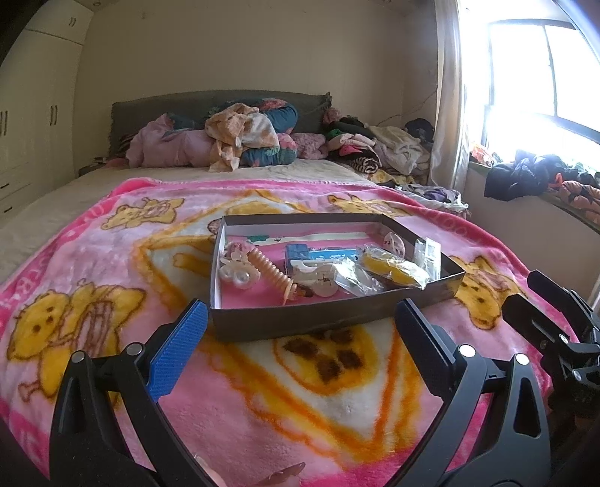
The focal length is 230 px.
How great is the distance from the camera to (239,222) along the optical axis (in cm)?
37.6

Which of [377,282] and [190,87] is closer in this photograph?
[377,282]

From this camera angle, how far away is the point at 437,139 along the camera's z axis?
5.098 feet

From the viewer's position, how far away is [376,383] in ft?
0.526

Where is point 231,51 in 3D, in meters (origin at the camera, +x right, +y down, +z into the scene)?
(-0.666, -1.833, 1.642)

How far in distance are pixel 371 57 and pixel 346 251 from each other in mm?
2652

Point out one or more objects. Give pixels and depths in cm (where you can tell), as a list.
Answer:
- clear bag [392, 268]
- orange spiral hair tie [272, 272]
- tall clear packet [428, 253]
- white clip [238, 277]: 24.7 cm
- bright window [544, 75]
- small blue box [298, 252]: 29.6 cm

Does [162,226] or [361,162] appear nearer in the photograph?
[162,226]

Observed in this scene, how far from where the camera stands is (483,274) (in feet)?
1.058

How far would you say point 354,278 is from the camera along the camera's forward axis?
9.40 inches

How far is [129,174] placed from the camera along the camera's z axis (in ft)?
3.446

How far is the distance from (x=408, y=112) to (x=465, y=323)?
250.5 cm

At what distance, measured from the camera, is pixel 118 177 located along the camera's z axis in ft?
3.210

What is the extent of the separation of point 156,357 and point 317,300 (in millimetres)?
202

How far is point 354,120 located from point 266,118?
41.68 inches

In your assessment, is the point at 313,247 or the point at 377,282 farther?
the point at 313,247

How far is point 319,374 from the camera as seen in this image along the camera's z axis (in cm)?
16.5

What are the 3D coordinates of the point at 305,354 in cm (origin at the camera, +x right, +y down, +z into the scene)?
(0.5, 10.0, 18.3)
